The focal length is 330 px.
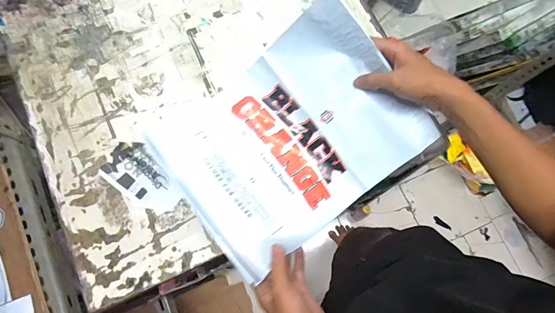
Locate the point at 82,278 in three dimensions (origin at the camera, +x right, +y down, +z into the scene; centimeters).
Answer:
(-33.4, 21.2, 57.9)

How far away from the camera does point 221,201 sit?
450 millimetres

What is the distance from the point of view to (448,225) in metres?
1.378

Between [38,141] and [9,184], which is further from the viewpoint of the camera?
[38,141]

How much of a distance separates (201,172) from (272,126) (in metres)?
0.126

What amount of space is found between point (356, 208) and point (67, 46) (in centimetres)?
107.4

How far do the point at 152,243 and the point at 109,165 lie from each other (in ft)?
0.554

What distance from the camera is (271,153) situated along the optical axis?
19.62 inches

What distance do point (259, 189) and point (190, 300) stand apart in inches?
40.70

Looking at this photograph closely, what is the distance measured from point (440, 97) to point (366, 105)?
0.333 feet

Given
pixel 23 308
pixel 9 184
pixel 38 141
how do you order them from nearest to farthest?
pixel 23 308, pixel 9 184, pixel 38 141

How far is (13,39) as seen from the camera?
721 mm

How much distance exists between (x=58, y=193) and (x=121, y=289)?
0.213 meters

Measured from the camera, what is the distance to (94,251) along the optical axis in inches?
23.15

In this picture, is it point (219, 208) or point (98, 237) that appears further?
point (98, 237)

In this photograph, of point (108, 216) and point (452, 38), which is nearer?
point (108, 216)

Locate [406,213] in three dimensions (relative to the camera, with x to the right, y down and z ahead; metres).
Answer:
(0.567, 0.249, 1.388)

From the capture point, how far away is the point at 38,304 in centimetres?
53.1

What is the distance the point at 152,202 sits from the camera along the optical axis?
2.013ft

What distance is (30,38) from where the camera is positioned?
0.721 metres

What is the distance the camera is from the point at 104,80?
68.6 cm

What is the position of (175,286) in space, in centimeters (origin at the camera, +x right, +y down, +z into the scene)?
(-25.4, 33.0, 82.8)

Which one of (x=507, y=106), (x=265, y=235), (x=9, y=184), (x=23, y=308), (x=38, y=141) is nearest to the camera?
(x=265, y=235)
